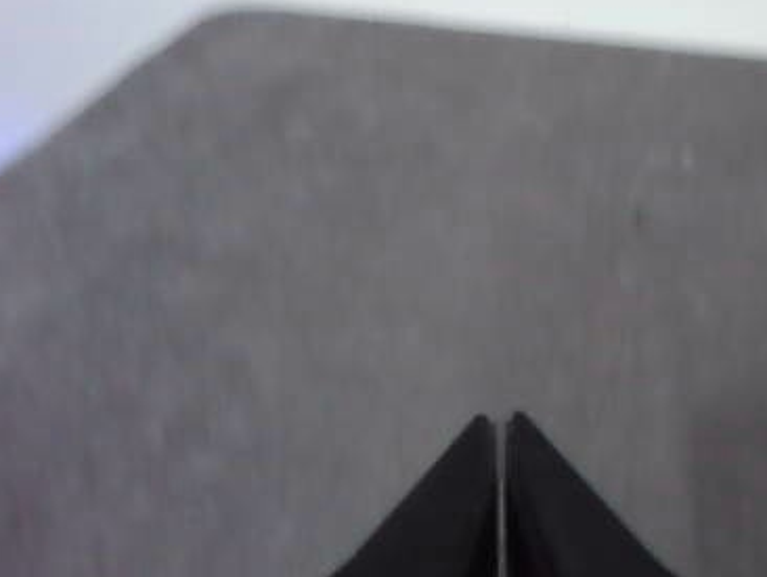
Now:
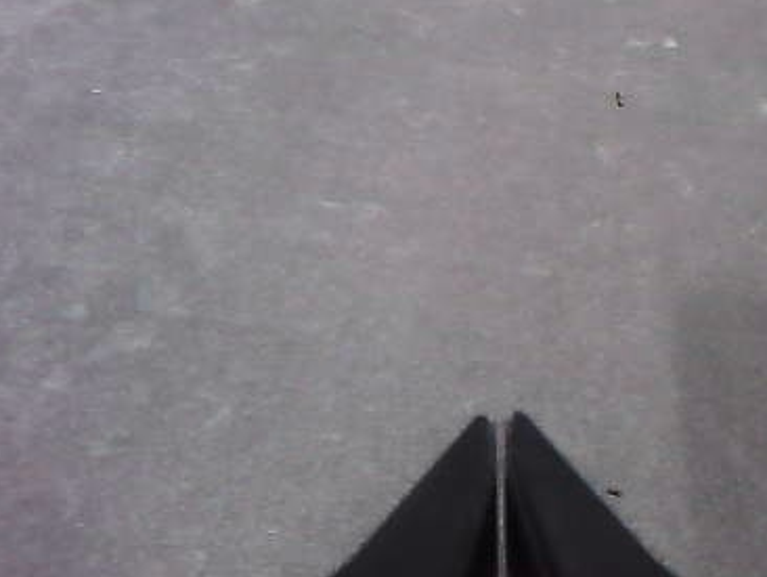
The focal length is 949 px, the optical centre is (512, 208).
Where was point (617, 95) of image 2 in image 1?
[637, 213]
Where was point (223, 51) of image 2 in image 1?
[277, 179]
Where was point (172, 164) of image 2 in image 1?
[235, 293]
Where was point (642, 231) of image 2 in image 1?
[659, 352]
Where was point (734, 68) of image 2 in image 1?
[747, 184]
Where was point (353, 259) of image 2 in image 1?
[396, 383]
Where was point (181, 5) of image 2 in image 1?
[239, 134]
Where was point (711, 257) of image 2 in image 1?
[723, 376]
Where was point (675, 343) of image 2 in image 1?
[690, 462]
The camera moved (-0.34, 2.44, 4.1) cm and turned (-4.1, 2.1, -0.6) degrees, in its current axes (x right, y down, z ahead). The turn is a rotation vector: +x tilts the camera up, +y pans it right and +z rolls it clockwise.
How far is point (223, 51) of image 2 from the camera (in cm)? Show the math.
Same point in image 1: (277, 179)
Lens distortion: small
With the camera's turn undone = (277, 179) rotated by (4.1, -2.1, 0.6) degrees = (239, 107)
Disparity in y = 107 - 51 = 56 px
Pixels from centre = 107 - 208 = -101 px
Depth = (focal length · move down - pixels from centre · move ahead) / disparity = (949 · 2.44 - (-101) · 4.1) / 56 = (2315.56 - (-414.1)) / 56 = 2729.66 / 56 = 48.7 cm
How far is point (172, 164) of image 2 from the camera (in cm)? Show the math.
Same point in image 1: (235, 293)
Lens distortion: small
With the camera's turn undone = (235, 293) rotated by (4.1, -2.1, 0.6) degrees = (197, 222)
Disparity in y = 222 - 164 = 58 px
Pixels from centre = 222 - 208 = 14 px
Depth = (focal length · move down - pixels from centre · move ahead) / disparity = (949 · 2.44 - 14 · 4.1) / 58 = (2315.56 - 57.4) / 58 = 2258.16 / 58 = 38.9 cm
